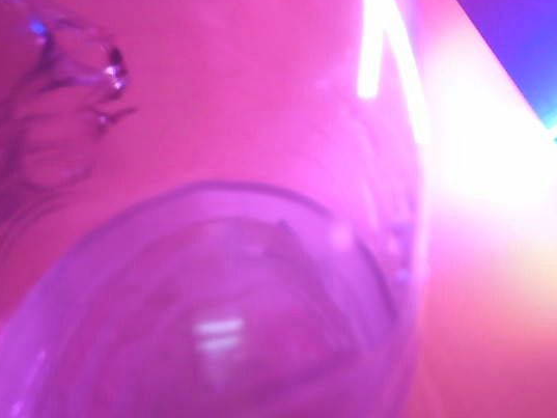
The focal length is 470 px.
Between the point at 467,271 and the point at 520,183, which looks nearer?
the point at 467,271

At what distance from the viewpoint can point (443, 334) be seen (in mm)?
316

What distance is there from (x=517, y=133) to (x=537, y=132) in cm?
5.0

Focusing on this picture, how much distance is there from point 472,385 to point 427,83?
0.993 feet

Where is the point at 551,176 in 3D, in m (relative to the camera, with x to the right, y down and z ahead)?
(0.304, -0.036, 0.517)

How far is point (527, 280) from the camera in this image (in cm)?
39.7

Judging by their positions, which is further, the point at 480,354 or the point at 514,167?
the point at 514,167

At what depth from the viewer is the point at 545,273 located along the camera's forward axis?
1.363ft

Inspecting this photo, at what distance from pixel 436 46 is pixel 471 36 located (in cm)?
10.2

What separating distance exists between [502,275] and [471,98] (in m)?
0.22

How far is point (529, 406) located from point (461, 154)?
22.6cm

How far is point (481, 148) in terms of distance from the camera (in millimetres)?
469

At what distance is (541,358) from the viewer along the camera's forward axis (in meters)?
0.35

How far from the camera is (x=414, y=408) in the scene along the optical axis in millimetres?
275

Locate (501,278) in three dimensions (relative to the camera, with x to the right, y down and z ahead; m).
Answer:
(0.183, 0.057, 0.381)

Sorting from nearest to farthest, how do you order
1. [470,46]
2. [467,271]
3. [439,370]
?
1. [439,370]
2. [467,271]
3. [470,46]

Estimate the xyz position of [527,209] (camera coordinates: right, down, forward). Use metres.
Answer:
(0.244, 0.000, 0.456)

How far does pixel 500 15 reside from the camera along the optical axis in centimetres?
171.2

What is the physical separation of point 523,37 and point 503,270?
63.00 inches

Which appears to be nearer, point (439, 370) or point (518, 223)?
point (439, 370)

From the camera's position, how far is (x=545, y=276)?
0.41 m

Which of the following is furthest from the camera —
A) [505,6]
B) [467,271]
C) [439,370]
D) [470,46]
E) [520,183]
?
[505,6]

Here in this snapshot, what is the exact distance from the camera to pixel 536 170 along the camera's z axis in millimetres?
506
